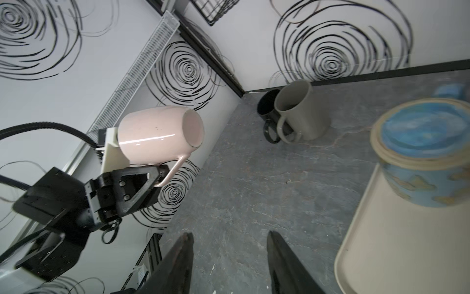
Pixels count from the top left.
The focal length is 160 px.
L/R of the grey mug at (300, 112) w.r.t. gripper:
right
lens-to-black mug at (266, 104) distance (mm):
463
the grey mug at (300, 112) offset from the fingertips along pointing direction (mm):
261
